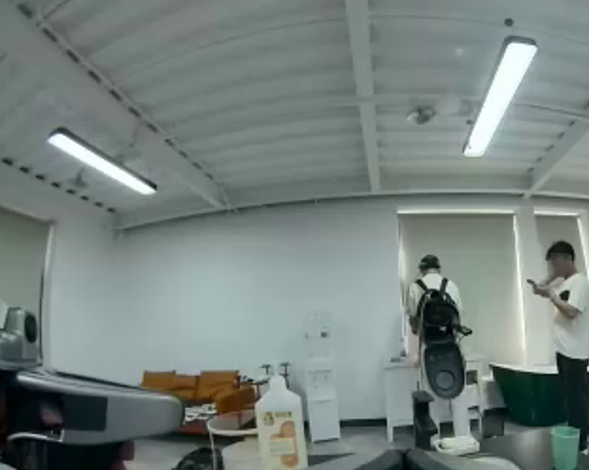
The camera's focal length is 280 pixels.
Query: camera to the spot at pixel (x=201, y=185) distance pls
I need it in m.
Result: 3.76
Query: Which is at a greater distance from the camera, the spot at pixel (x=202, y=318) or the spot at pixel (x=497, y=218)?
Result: spot at pixel (x=202, y=318)
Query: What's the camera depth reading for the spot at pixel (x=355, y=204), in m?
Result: 3.86
